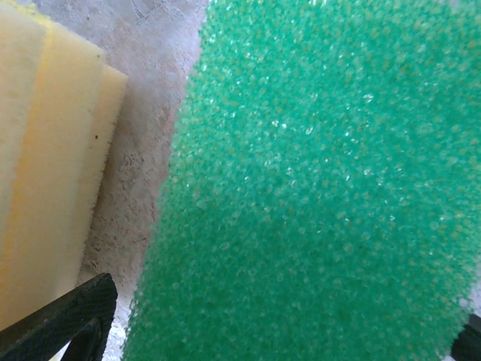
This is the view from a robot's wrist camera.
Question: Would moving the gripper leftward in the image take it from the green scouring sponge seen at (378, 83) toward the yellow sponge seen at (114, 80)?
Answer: yes

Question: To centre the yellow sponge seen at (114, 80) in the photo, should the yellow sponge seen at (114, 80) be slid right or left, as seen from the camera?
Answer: right

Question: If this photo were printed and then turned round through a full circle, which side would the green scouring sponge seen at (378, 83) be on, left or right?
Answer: right

